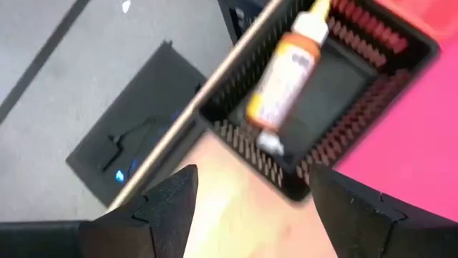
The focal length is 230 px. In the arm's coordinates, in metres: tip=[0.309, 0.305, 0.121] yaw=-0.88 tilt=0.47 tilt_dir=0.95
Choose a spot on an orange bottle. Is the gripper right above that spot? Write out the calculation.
Orange bottle: at (285, 76)
Spot straight below the gripper: (256, 165)
Offset right in the picture ≈ 0.024 m
Offset up in the picture ≈ 0.072 m
Picture right, in the arm's axes = (cos(yaw), sin(yaw)) = (cos(-0.88), sin(-0.88)) = (0.637, -0.771)
Picture up, in the arm's axes = (-sin(yaw), cos(yaw)) = (0.771, 0.637)
Move = offset right × picture right + offset up × picture up = 0.024 × (0.637, -0.771) + 0.072 × (0.771, 0.637) = (0.071, 0.027) m
Target = tip + move = (0.309, 0.305) + (0.071, 0.027) = (0.380, 0.332) m
Length of the move = √(0.071² + 0.027²) = 0.076 m
Lined up (within 0.02 m)? 0.076 ≥ 0.02, so no
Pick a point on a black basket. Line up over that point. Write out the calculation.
Black basket: at (366, 107)
Spot straight below the gripper: (256, 165)
Offset right in the picture ≈ 0.088 m
Offset up in the picture ≈ 0.045 m
Picture right, in the arm's axes = (cos(yaw), sin(yaw)) = (cos(-0.88), sin(-0.88)) = (0.637, -0.771)
Picture up, in the arm's axes = (-sin(yaw), cos(yaw)) = (0.771, 0.637)
Move = offset right × picture right + offset up × picture up = 0.088 × (0.637, -0.771) + 0.045 × (0.771, 0.637) = (0.091, -0.039) m
Target = tip + move = (0.309, 0.305) + (0.091, -0.039) = (0.400, 0.266) m
Length of the move = √(0.091² + (-0.039)²) = 0.099 m
Lined up to begin with (within 0.02 m)? 0.099 ≥ 0.02, so no
